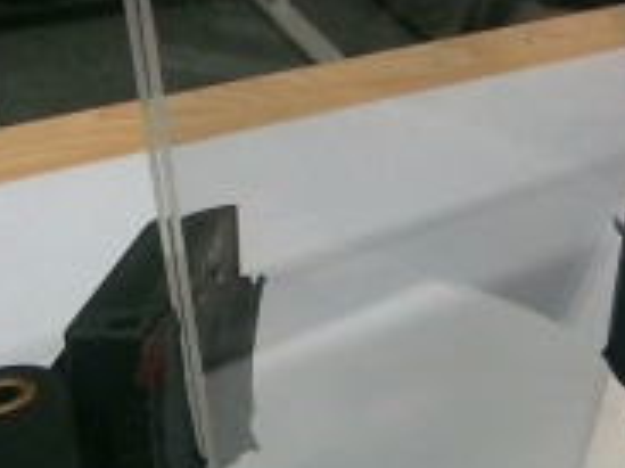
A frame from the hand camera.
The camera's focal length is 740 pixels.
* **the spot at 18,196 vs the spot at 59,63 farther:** The spot at 59,63.
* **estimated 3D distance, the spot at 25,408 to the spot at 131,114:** 35.0 cm.
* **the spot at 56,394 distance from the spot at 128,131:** 32.9 cm.
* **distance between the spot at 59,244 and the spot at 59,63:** 146.2 cm.
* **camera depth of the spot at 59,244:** 29.8 cm.
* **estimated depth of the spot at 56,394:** 6.8 cm.
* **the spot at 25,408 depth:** 6.7 cm.
